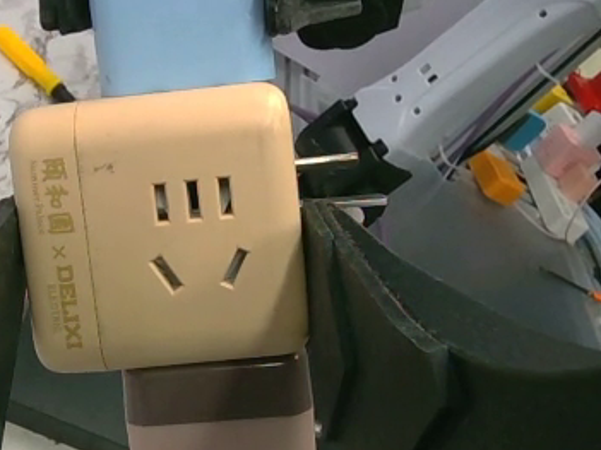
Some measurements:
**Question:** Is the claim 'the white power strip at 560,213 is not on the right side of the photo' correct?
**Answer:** no

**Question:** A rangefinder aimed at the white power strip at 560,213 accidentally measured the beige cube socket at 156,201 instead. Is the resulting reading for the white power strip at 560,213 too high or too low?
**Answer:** too low

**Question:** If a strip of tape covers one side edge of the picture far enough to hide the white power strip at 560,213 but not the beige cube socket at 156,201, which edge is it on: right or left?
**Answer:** right

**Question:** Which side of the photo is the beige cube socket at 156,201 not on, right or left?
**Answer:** right

